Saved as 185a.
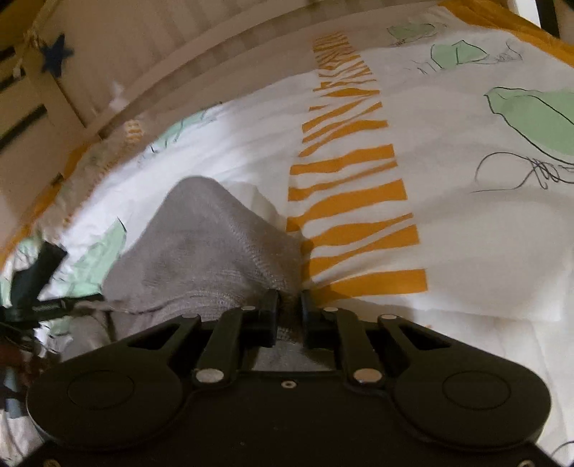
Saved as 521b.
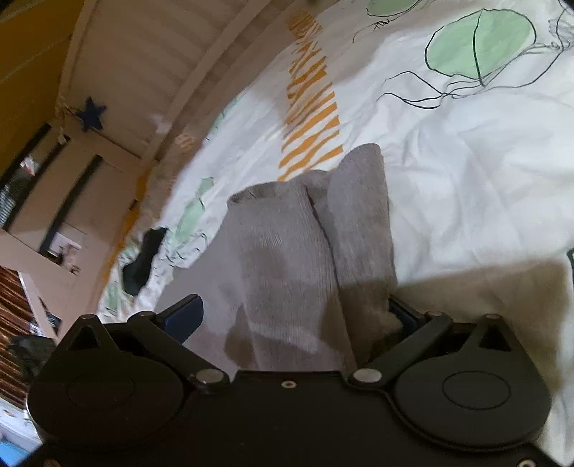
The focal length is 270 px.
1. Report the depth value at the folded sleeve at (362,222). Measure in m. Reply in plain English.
It's roughly 0.133 meters from the lens.
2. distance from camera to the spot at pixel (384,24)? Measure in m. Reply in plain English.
About 0.255 meters.
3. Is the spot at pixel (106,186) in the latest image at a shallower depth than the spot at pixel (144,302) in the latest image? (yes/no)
no
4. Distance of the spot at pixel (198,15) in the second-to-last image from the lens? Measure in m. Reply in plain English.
0.642 meters or so.
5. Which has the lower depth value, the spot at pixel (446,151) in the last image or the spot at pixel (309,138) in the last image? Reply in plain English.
The spot at pixel (446,151) in the last image is closest.
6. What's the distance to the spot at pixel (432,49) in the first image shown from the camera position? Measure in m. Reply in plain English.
Looks like 0.330 meters.
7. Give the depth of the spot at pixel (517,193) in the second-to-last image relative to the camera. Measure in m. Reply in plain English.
Approximately 0.118 meters.
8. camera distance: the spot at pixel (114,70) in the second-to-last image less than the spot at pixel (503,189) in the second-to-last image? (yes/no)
no
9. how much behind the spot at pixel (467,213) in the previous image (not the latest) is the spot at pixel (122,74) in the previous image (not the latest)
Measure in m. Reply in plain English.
That's about 0.679 meters.
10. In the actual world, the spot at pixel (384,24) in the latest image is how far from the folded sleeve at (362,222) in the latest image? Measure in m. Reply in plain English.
Looks like 0.314 meters.
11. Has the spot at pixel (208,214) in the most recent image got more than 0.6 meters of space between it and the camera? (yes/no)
no
